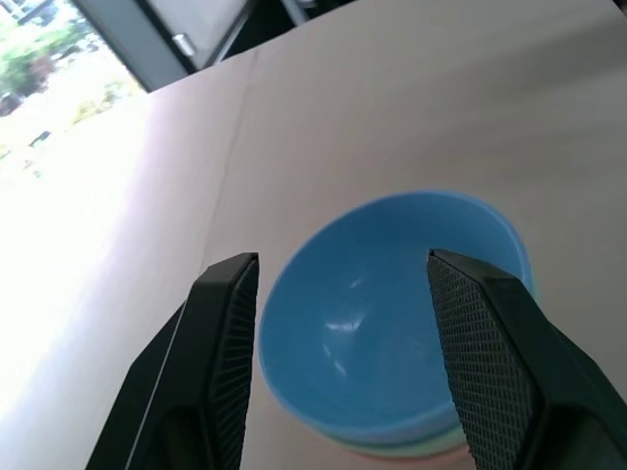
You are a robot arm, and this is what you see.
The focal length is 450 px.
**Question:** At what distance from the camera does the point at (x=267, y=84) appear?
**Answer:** about 21.6 inches

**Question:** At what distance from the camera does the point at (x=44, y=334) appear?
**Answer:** about 17.6 inches

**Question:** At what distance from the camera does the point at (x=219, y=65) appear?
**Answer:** about 26.2 inches

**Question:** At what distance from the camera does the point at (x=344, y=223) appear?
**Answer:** about 9.8 inches

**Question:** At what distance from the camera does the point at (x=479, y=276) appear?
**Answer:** about 3.1 inches

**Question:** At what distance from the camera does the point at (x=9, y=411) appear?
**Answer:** about 15.8 inches

